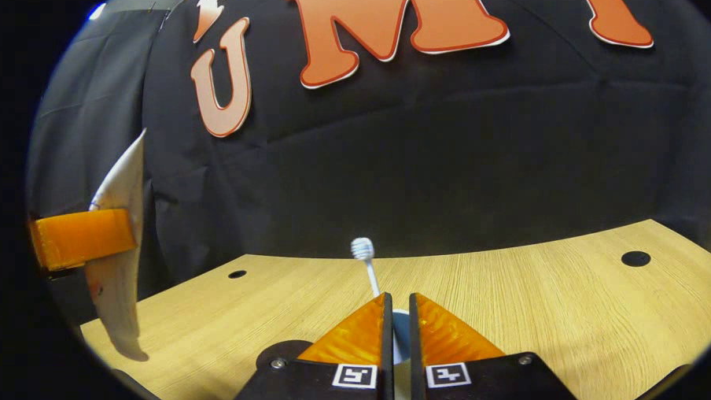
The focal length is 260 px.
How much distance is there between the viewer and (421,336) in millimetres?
96

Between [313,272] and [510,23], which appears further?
[313,272]

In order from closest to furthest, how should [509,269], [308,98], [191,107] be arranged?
[509,269] → [308,98] → [191,107]

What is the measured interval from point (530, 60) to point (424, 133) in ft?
0.747

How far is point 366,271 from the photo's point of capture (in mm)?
499

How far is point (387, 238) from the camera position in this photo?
1.694 ft

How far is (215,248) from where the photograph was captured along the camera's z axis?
2.555ft

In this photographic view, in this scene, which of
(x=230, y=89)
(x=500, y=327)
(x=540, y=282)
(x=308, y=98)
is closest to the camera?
(x=500, y=327)

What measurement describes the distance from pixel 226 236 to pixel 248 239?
4.15 inches

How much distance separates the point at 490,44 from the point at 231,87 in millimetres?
587

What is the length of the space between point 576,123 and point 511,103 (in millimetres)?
116

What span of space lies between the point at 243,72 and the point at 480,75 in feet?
1.714

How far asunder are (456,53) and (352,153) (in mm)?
274

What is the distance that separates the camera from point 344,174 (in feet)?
1.617

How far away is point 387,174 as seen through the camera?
45.4 cm

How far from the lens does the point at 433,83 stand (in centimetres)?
34.5

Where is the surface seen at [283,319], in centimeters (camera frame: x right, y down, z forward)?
(-12.5, 21.9, 36.1)

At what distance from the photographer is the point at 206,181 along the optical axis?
74.9 cm

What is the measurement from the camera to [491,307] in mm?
258

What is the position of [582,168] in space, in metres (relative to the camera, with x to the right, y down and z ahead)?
(0.364, -0.056, 0.285)

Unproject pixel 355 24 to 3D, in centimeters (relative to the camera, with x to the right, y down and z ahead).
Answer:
(-1.6, -34.8, 34.7)

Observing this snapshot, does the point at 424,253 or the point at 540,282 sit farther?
the point at 424,253

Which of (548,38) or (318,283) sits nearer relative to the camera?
(548,38)
